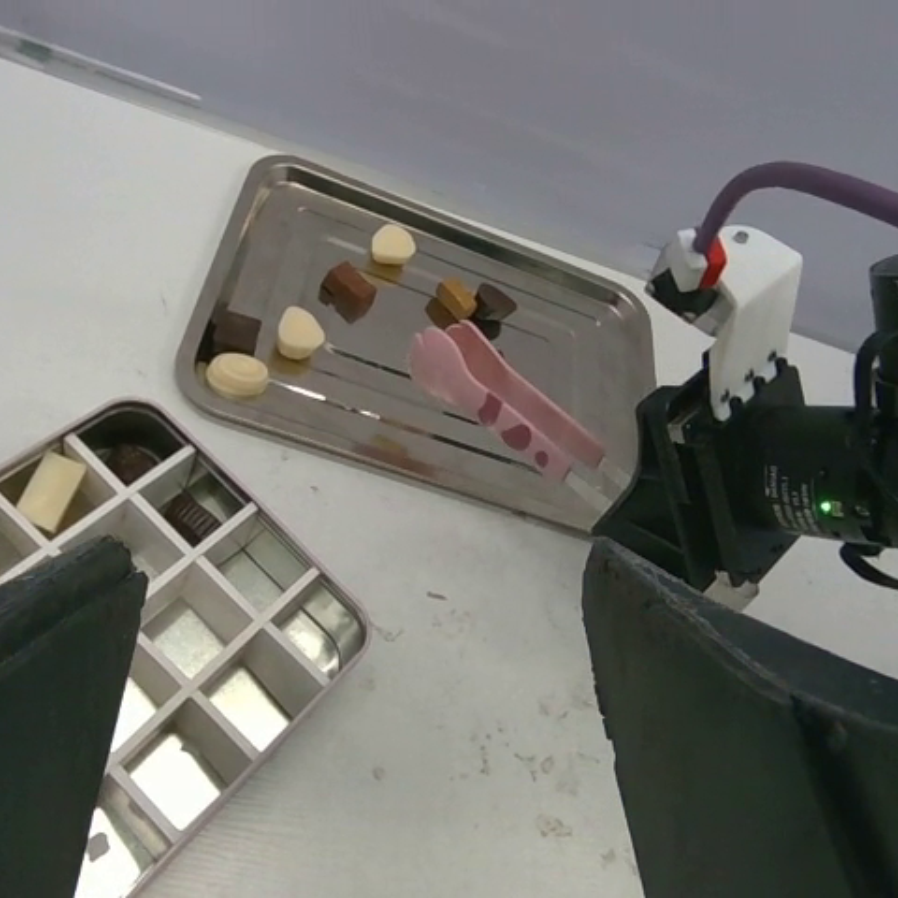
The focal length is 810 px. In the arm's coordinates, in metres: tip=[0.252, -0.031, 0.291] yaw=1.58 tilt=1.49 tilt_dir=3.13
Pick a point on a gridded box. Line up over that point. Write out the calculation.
Gridded box: pixel (255, 631)
Spot straight below the gripper: (162, 820)
Error right in the image ≈ 0.025 m
Error up in the image ≈ 0.076 m
Image right, in the arm's axes = (cos(yaw), sin(yaw)) = (cos(1.58), sin(1.58)) = (-0.009, 1.000)
Image up, in the arm's axes = (-sin(yaw), cos(yaw)) = (-1.000, -0.009)
Move = error right * image right + error up * image up = 0.025 * (-0.009, 1.000) + 0.076 * (-1.000, -0.009) = (-0.076, 0.024) m
Target = tip + move = (0.252, -0.031) + (-0.076, 0.024) = (0.176, -0.007) m
Distance to move = sqrt((-0.076)^2 + 0.024^2) = 0.080 m
Lined up before the move (within 0.02 m)? 0.080 >= 0.02, so no
